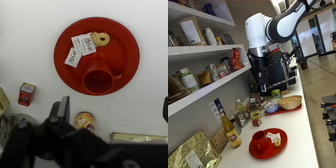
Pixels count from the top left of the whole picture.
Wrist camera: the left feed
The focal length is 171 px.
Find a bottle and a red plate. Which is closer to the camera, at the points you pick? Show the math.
Bottle: at (84, 119), depth ≈ 58.5 cm
Red plate: at (61, 67), depth ≈ 52.5 cm
Compare the depths: 52.5 < 58.5
Answer: red plate
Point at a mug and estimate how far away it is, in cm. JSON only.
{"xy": [99, 64], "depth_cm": 47.8}
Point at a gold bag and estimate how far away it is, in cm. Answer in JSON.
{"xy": [145, 139], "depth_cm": 67.4}
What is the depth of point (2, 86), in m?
0.609
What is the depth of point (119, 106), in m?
0.611
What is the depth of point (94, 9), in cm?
44.2
